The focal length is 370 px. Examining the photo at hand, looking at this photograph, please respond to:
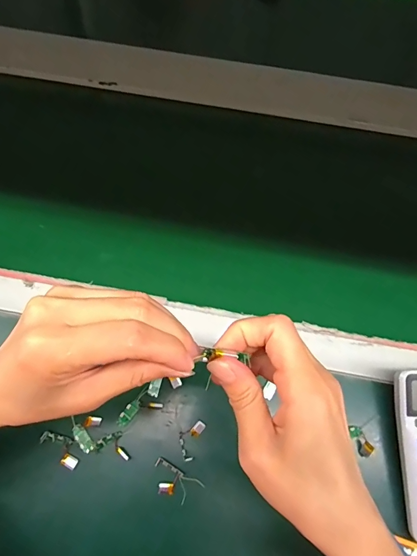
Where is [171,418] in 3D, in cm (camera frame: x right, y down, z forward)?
(-3.8, 14.5, 38.4)

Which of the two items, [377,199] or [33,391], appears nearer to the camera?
[33,391]

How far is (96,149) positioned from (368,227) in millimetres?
733

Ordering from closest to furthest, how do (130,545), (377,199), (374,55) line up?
(130,545), (377,199), (374,55)

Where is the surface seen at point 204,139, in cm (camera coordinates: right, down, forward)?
(-1.0, -35.5, 95.1)

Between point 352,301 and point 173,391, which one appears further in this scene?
point 352,301

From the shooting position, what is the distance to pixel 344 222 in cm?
90.6

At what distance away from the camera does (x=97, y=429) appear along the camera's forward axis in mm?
377

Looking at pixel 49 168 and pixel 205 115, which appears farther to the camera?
pixel 49 168

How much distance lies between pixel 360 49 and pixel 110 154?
68.8 centimetres

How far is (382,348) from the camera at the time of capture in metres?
0.41

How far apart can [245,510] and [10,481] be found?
23.1cm

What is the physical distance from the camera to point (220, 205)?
1.00 m

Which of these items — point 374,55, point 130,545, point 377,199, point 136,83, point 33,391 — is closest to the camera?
point 33,391

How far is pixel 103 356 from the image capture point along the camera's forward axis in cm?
16.9

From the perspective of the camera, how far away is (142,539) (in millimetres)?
345

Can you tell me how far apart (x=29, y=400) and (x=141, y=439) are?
218 mm

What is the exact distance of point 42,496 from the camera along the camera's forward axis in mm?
361

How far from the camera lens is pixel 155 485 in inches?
14.26

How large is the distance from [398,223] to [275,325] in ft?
2.49

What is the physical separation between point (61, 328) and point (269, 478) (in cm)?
12.7

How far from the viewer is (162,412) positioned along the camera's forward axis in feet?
1.27

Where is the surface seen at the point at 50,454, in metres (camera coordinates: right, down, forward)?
(-0.157, 0.175, 0.370)
